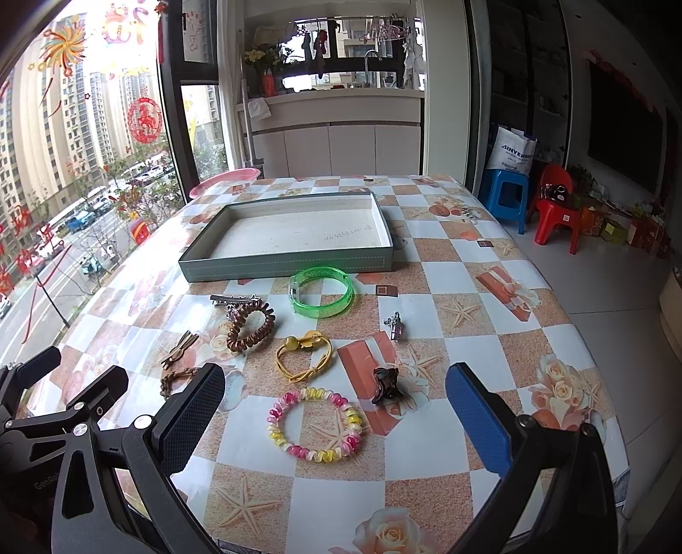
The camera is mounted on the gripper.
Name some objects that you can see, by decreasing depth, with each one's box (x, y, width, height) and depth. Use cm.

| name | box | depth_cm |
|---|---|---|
| blue plastic stool | [480, 170, 49, 64] | 140.8 |
| white plastic bag | [249, 98, 23, 23] | 129.6 |
| red plastic chair | [189, 168, 71, 31] | 127.7 |
| white plastic bag | [486, 127, 51, 49] | 118.9 |
| green plastic bracelet | [289, 266, 65, 53] | 30.2 |
| yellow hair tie | [275, 330, 58, 53] | 24.3 |
| brown coiled hair tie | [227, 299, 48, 53] | 23.6 |
| pink yellow beaded bracelet | [267, 387, 95, 76] | 16.3 |

